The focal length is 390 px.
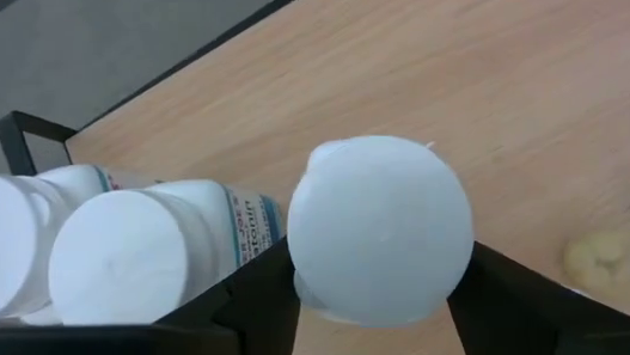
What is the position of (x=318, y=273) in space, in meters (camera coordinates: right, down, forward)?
(0.001, 0.019, 0.077)

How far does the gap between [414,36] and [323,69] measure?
0.141ft

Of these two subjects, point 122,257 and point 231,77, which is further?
point 231,77

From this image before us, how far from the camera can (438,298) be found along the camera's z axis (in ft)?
0.250

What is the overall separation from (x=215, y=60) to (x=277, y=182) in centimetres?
6.7

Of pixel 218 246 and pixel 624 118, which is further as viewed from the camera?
pixel 624 118

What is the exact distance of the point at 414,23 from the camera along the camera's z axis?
6.73 inches

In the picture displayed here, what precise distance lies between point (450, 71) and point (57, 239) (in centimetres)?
15.2

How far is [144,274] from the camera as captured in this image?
0.093m

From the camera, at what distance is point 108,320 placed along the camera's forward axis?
3.66 inches

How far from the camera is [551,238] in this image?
148 mm

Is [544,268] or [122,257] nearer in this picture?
[122,257]

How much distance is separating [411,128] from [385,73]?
0.028m

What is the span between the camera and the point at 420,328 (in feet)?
0.508

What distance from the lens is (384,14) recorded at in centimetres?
17.4

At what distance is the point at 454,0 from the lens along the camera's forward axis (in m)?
0.168

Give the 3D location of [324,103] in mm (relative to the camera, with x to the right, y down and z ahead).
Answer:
(5, -33, 175)

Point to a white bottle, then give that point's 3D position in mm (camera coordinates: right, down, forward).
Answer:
(379, 227), at (13, 10, 76)
